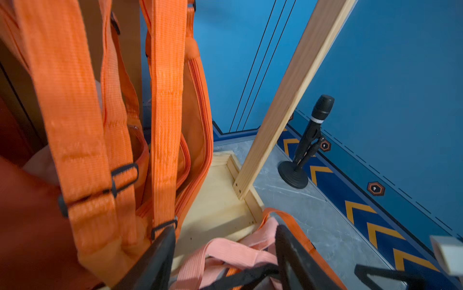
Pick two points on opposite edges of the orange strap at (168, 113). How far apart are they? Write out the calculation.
Physical size ~ 2.7 cm
Opposite edges: (152, 113), (181, 114)
Size in pixels = sqrt((181 - 152)**2 + (114 - 113)**2) = 29 px
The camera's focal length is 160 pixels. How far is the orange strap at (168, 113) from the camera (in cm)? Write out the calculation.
Depth = focal length * physical size / size in pixels = 160 * 2.7 / 29 = 14.9 cm
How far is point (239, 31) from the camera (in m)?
0.422
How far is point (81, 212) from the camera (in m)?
0.109
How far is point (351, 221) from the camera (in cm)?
59.3
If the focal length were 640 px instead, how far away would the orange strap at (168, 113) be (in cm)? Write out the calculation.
Depth = focal length * physical size / size in pixels = 640 * 2.7 / 29 = 59.6 cm
